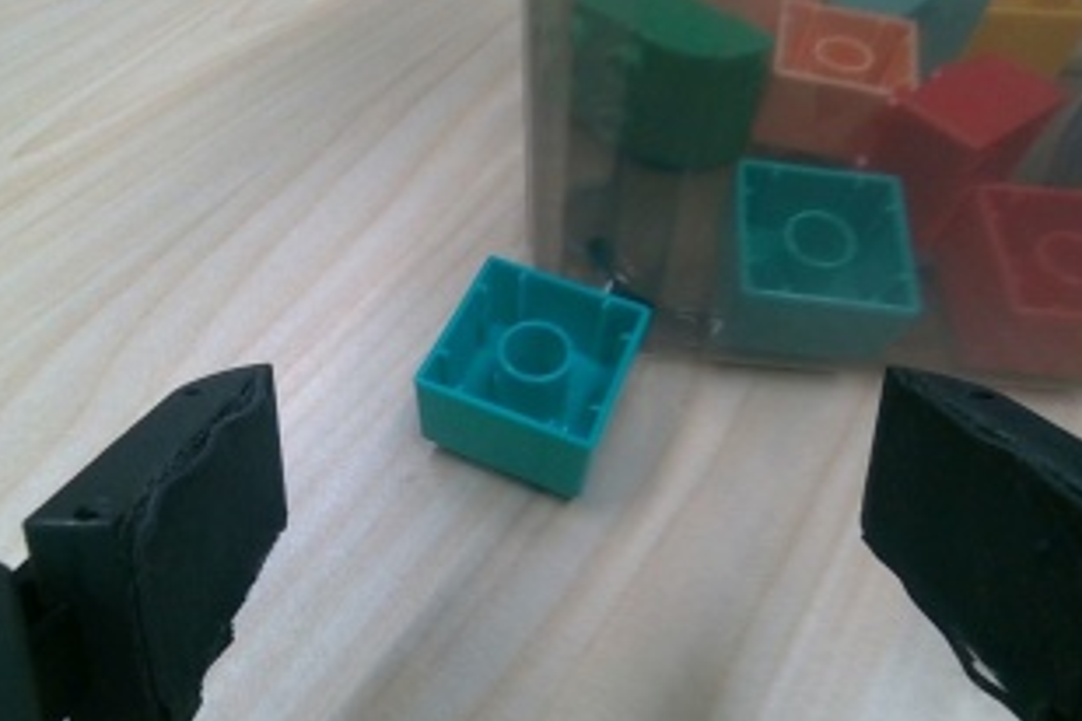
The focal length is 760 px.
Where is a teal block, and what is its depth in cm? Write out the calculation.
Position in the image: (537, 372)
Endpoints: (483, 467), (561, 279)
Apparent size = sqrt((561 - 483)^2 + (467 - 279)^2) = 204 px
Physical size ≈ 3.7 cm
Distance = focal length * physical size / apparent size = 760 * 3.7 / 204 = 13.8 cm
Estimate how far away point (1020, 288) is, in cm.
13.4
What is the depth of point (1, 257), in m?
0.171
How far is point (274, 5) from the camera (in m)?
0.234
